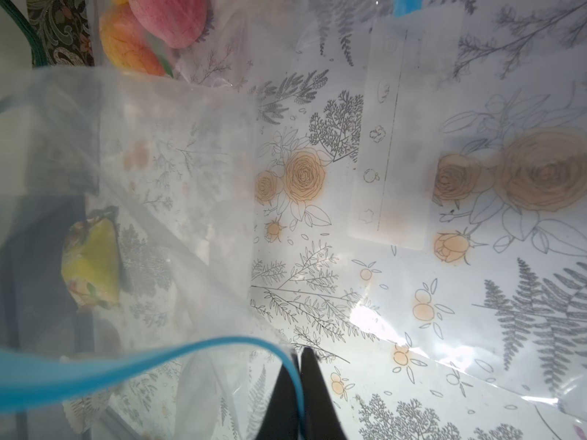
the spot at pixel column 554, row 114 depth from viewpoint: 12.7 cm.
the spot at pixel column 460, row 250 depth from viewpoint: 15.2 cm.
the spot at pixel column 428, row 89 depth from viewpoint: 15.6 cm.
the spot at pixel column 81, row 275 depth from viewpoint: 37.3 cm.
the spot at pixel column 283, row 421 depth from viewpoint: 6.3 cm.
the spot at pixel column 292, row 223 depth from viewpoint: 21.7 cm.
